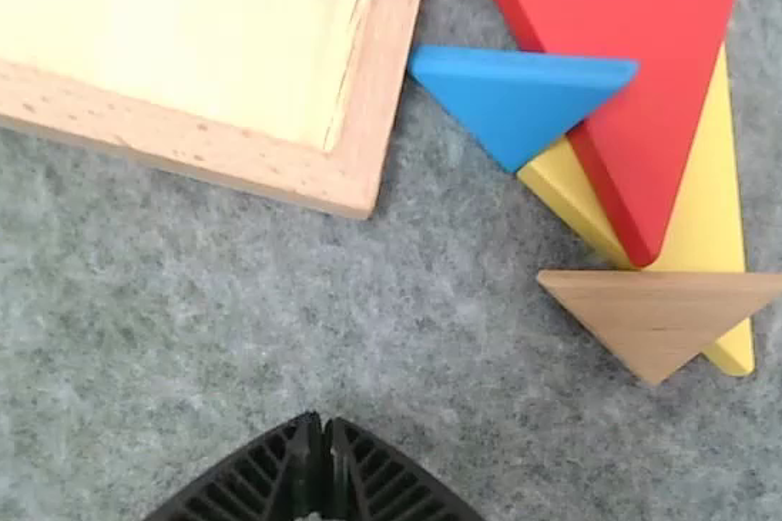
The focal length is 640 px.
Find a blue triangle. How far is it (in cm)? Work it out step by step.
Position in the image: (519, 100)
Opposite edges: (515, 171), (523, 52)
Size in pixels = √((523 − 515)² + (171 − 52)²) = 119 px
True size ≈ 2.5 cm
Distance from the camera = focal length × true size ÷ size in pixels = 640 × 2.5 ÷ 119 = 13.4 cm
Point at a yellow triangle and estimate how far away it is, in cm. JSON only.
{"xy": [705, 224], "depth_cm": 14.3}
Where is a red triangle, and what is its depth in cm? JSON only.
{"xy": [633, 145], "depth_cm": 13.2}
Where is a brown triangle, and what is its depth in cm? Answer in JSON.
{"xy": [655, 318], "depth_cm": 13.6}
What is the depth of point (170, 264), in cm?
13.2
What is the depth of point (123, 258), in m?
0.130
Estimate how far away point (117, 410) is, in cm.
12.9
